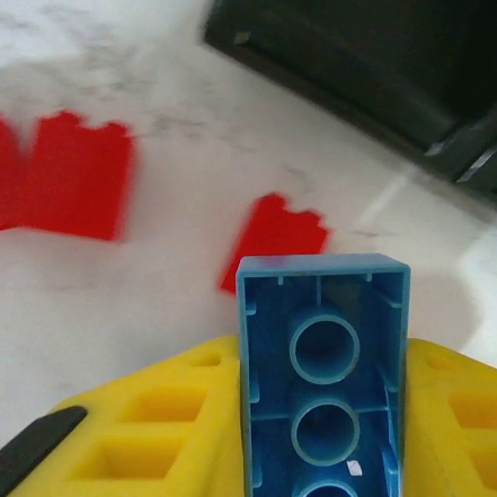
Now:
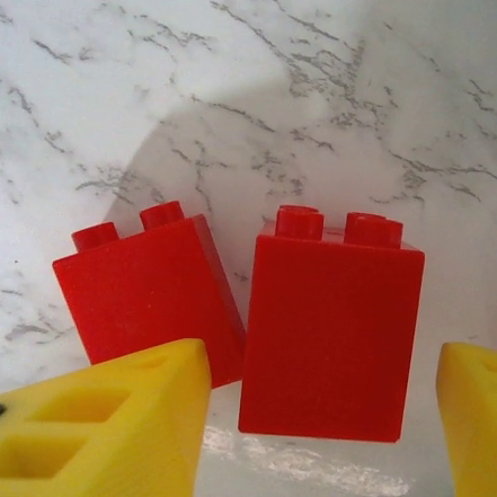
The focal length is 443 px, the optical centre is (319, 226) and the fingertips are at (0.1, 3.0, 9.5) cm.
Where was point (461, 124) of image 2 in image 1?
[193, 98]
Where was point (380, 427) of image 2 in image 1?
[102, 230]
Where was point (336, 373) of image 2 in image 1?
[78, 198]
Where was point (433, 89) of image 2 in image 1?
[176, 76]
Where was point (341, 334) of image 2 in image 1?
[83, 176]
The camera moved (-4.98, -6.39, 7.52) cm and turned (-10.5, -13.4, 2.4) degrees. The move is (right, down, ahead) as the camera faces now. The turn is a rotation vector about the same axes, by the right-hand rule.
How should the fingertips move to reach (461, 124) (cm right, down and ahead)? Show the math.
In image 1: (193, 98)
Lens distortion: small
With the camera's turn undone = (193, 98) rotated by (10.5, 13.4, -2.4) degrees = (288, 15)
Disparity in x = 288 - 461 = -173 px
Pixels from centre = 288 - 319 = -31 px
Depth = (focal length * move right - pixels from centre * move ahead) / disparity = (443 * (-4.98) - (-31) * 7.52) / (-173) = (-2206.14 - (-233.12)) / (-173) = -1973.02 / (-173) = 11.4 cm
Right of the camera = (x - centre x) * depth / focal length = (461 - 319) * 11.4 / 443 = 3.7 cm
Down from the camera = (y - centre y) * depth / focal length = (124 - 226) * 11.4 / 443 = -2.6 cm
Offset = (right, down, depth) - fingertips = (3.7, -2.6, 11.4) - (0.1, 3.0, 9.5) = (3.6, -5.6, 1.9) cm
Would the fingertips close on that exact spot? no
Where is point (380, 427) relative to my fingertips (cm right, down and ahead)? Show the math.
In image 1: (102, 230)
Lens distortion: small
With the camera's turn undone = (102, 230) rotated by (10.5, 13.4, -2.4) degrees = (216, 157)
Disparity in y = 157 - 427 = -270 px
Pixels from centre = 157 - 226 = -69 px
Depth = (focal length * move down - pixels from centre * move ahead) / disparity = (443 * (-6.39) - (-69) * 7.52) / (-270) = (-2830.77 - (-518.88)) / (-270) = -2311.89 / (-270) = 8.6 cm
Right of the camera = (x - centre x) * depth / focal length = (380 - 319) * 8.6 / 443 = 1.2 cm
Down from the camera = (y - centre y) * depth / focal length = (427 - 226) * 8.6 / 443 = 3.9 cm
Offset = (right, down, depth) - fingertips = (1.2, 3.9, 8.6) - (0.1, 3.0, 9.5) = (1.1, 0.9, -0.9) cm
Would the fingertips close on that exact spot? yes
